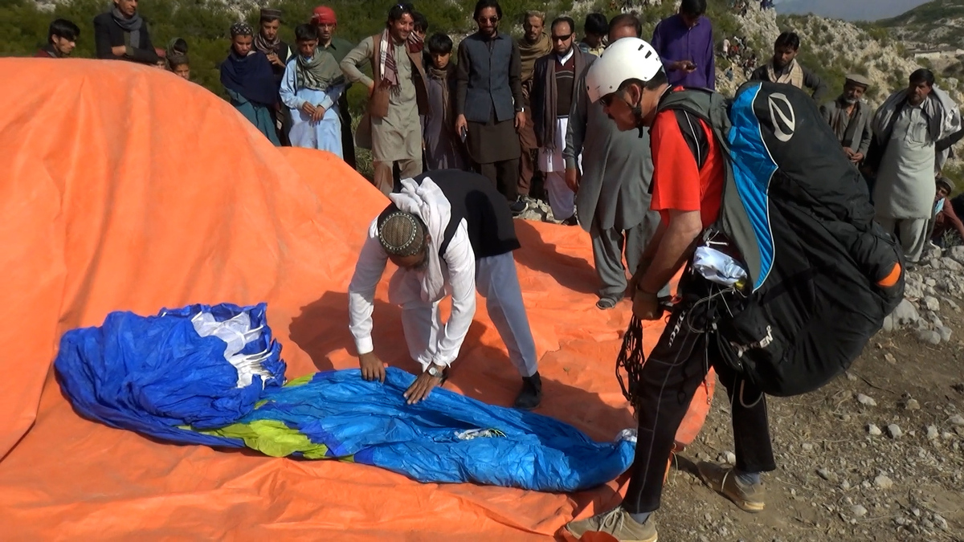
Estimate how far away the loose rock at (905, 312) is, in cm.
446.9
